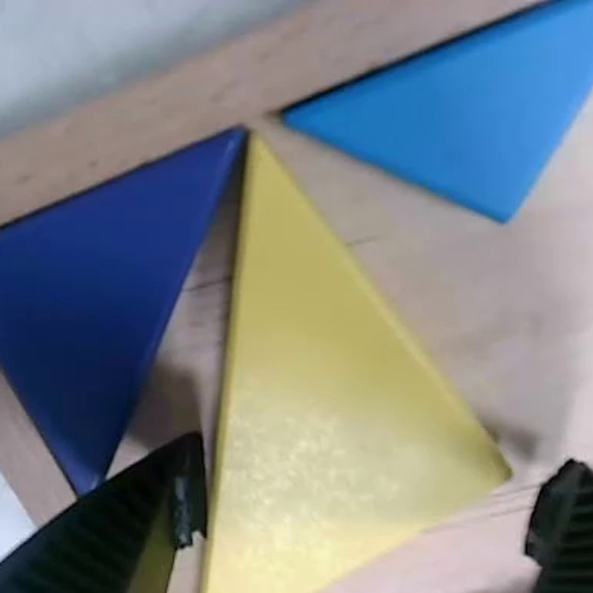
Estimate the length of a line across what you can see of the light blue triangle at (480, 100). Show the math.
Physical size ≈ 2.4 cm
Opposite edges: (455, 39), (522, 202)
Size in the image = √((522 - 455)² + (202 - 39)²) = 176 px
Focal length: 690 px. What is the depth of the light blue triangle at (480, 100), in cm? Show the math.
Distance = focal length × physical size / size in the image = 690 × 2.4 / 176 = 9.4 cm
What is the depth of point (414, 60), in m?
0.10
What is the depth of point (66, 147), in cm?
10.2
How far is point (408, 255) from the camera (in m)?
0.11
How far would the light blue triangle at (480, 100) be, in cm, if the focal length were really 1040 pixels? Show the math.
Distance = focal length × physical size / size in the image = 1040 × 2.4 / 176 = 14.2 cm
